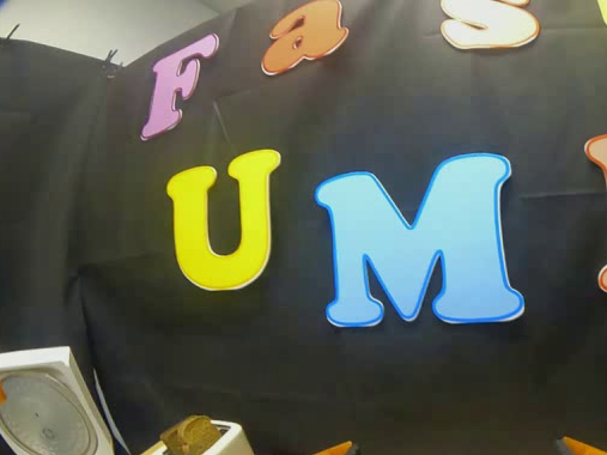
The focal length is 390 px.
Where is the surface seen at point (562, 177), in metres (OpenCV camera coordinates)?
(0.381, -0.101, 0.484)

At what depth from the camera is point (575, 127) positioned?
48.4 cm

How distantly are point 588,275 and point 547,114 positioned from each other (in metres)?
0.31

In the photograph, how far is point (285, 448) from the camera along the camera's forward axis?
674 millimetres

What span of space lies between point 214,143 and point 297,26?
35.6 cm

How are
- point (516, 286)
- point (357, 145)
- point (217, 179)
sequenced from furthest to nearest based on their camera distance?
point (217, 179), point (357, 145), point (516, 286)

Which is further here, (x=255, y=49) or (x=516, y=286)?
(x=255, y=49)

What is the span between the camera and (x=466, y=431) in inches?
20.13

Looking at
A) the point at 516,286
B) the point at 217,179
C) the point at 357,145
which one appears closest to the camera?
the point at 516,286

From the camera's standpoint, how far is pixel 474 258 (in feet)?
1.73

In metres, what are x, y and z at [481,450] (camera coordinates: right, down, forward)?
(0.274, 0.434, 0.495)

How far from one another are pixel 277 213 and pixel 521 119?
0.47 meters

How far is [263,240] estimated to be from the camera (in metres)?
0.72

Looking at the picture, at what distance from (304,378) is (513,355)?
0.38 metres

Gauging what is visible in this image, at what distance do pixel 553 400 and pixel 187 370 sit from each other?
0.74m

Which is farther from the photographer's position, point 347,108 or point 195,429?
point 347,108

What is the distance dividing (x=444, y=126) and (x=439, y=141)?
3.4 centimetres

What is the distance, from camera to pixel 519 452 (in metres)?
0.47

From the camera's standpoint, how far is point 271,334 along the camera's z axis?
2.286 feet

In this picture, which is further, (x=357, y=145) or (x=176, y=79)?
(x=176, y=79)

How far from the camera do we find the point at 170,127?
90.3 cm

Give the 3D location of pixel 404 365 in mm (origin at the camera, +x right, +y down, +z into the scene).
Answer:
(155, 256, 572)

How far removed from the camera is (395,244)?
1.956ft
